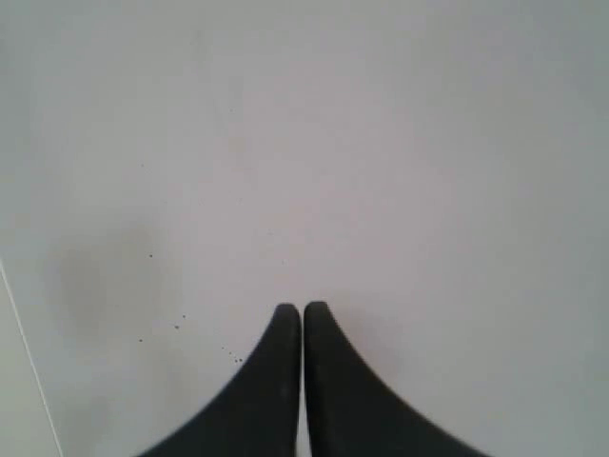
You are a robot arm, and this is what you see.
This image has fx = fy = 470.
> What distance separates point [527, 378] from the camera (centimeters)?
58.5 cm
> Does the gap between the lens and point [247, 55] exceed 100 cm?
No
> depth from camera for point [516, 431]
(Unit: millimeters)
601 mm
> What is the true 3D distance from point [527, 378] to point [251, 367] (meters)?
0.602 m
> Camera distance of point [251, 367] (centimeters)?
8.7 cm
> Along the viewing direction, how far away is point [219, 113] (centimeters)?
67.9 cm
